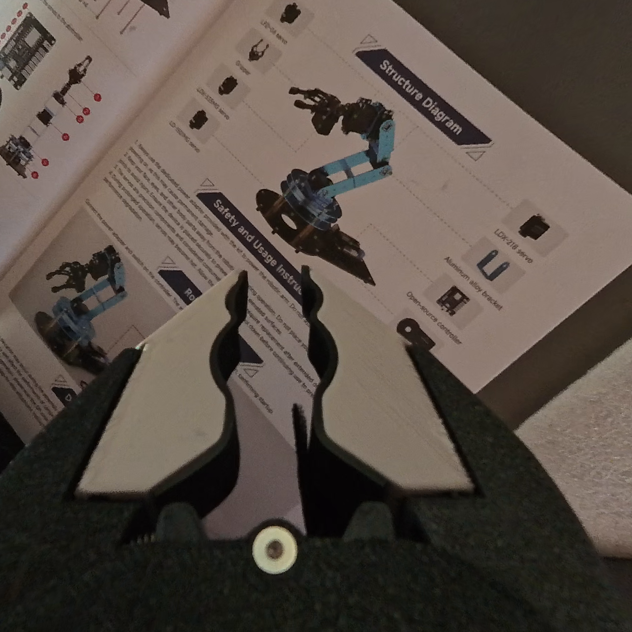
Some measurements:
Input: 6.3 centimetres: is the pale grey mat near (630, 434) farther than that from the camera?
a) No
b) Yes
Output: b) Yes
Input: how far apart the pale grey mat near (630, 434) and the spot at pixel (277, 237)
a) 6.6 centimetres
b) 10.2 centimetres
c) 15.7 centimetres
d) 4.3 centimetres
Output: c) 15.7 centimetres
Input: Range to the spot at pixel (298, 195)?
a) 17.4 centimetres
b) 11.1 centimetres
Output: a) 17.4 centimetres
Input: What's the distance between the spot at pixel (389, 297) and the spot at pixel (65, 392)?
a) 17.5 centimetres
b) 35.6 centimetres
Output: a) 17.5 centimetres
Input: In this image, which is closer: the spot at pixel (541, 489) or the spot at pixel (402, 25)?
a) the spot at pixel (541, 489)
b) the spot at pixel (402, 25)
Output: a) the spot at pixel (541, 489)
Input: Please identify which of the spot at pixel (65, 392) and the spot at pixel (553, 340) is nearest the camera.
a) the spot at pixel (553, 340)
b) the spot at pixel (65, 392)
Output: a) the spot at pixel (553, 340)
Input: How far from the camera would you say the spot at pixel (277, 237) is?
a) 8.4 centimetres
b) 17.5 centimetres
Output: b) 17.5 centimetres
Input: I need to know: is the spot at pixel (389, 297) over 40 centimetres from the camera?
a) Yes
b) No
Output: b) No
